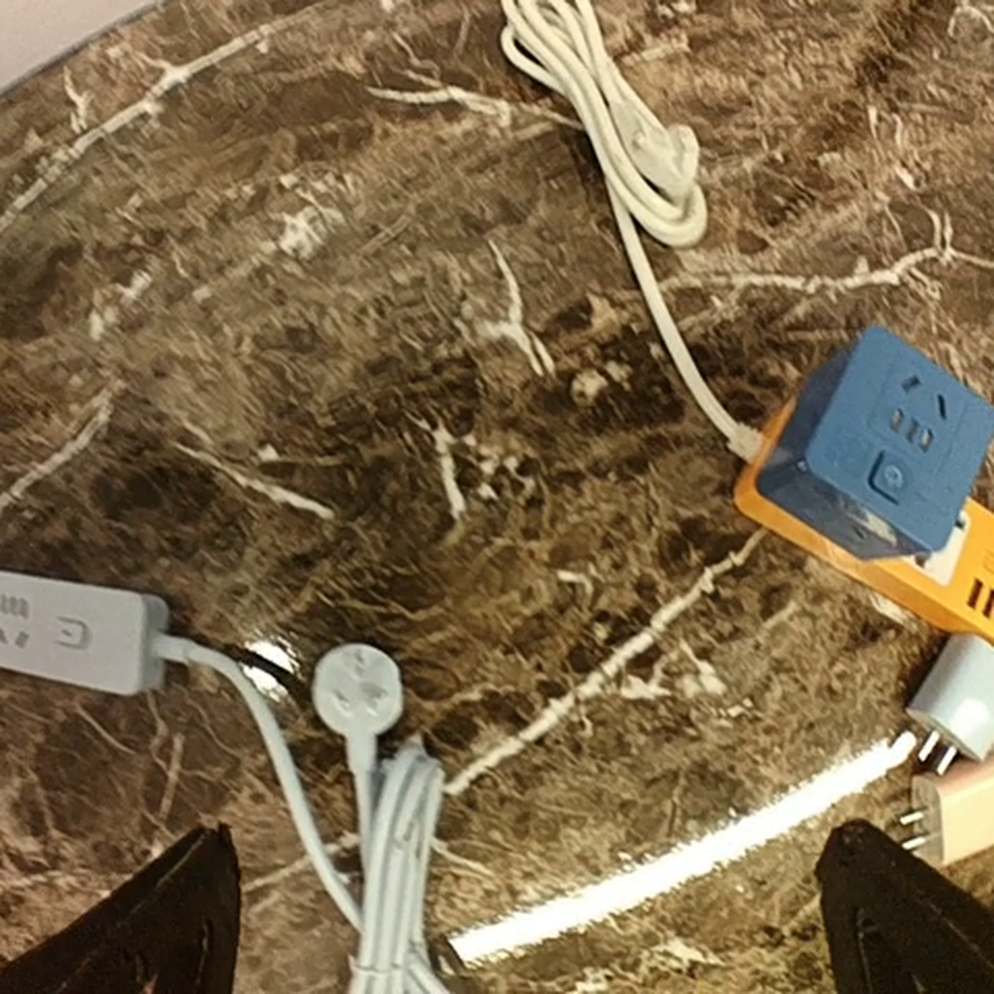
[request] If something struck the blue cube plug at column 876, row 460 on its right as seen in the photo, would the blue cube plug at column 876, row 460 move toward the edge or the middle of the frame? Format: JSON
[reply] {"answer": "the middle"}
[request] Would a small rightward shift of the gripper, as seen by the wrist camera, take it away from or toward the blue cube plug at column 876, row 460? Format: JSON
[reply] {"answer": "toward"}
